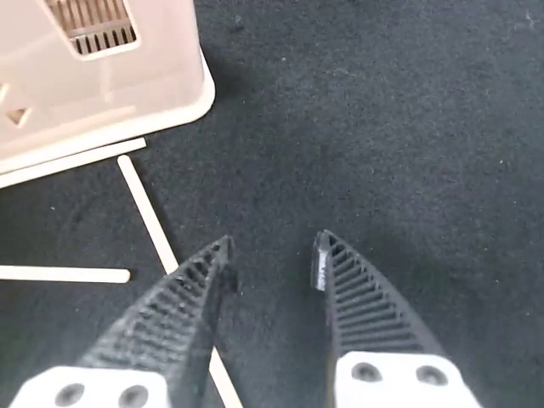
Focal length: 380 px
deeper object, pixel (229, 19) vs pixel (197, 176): pixel (229, 19)
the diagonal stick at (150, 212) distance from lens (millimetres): 178
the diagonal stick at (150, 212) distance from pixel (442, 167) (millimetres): 143
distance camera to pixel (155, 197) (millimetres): 181
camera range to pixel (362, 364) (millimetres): 79
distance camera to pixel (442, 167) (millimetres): 191
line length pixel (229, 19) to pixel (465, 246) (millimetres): 172
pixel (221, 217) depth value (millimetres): 179
